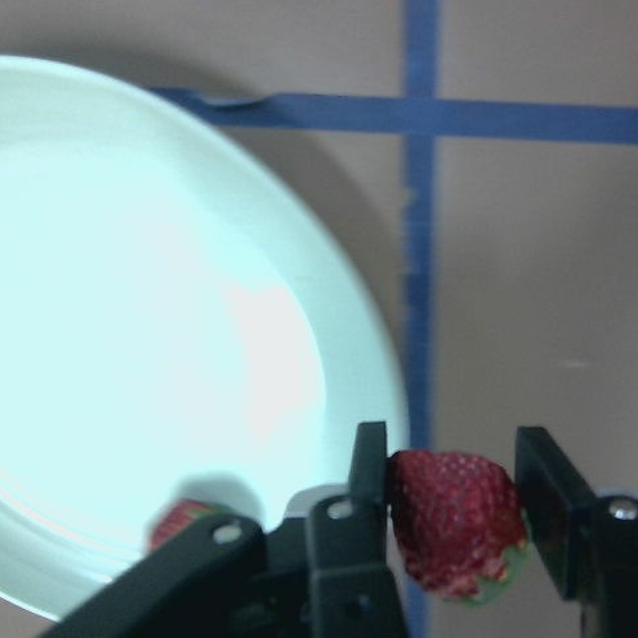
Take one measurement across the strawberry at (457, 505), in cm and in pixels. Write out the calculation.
Actual size: about 3.1 cm
Opposite edges: (457, 452), (457, 600)
Apparent size = 600 - 452 = 148 px
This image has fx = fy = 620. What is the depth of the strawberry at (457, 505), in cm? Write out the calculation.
Distance = focal length * actual size / apparent size = 620 * 3.1 / 148 = 13.0 cm
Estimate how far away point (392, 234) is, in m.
0.18
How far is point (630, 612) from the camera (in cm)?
8.0
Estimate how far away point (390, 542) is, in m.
0.18
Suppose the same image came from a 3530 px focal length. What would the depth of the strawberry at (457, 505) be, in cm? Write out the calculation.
Distance = focal length * actual size / apparent size = 3530 * 3.1 / 148 = 73.9 cm
